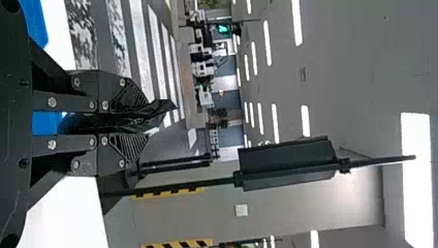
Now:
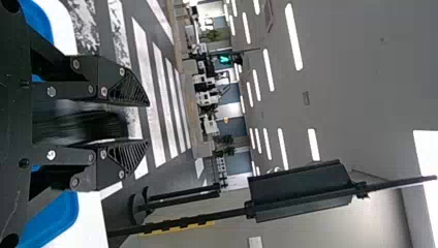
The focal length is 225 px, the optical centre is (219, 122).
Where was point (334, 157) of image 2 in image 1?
[323, 133]
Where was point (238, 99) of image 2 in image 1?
[234, 72]
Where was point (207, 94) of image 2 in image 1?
[203, 65]
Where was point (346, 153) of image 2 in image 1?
[335, 131]
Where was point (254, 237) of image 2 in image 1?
[241, 204]
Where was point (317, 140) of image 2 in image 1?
[309, 116]
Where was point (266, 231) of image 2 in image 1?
[252, 199]
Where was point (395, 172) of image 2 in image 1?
[378, 150]
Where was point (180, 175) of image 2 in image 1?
[172, 144]
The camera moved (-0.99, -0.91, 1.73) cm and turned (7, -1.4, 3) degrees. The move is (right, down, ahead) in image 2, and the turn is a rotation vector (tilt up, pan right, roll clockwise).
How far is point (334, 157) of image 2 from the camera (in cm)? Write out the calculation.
Same point in image 1: (323, 133)
Lens distortion: small
With the camera's turn undone = (323, 133) rotated by (-7, 1.4, -3) degrees = (332, 155)
Disparity in x = 332 − 334 = -2 px, too small to triangulate
Estimated depth ≈ 338.6 cm
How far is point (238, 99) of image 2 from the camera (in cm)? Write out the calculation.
Same point in image 1: (234, 72)
Lens distortion: small
With the camera's turn undone = (234, 72) rotated by (-7, 1.4, -3) degrees = (237, 99)
Disparity in x = 237 − 238 = -1 px, too small to triangulate
Estimated depth ≈ 1225.2 cm
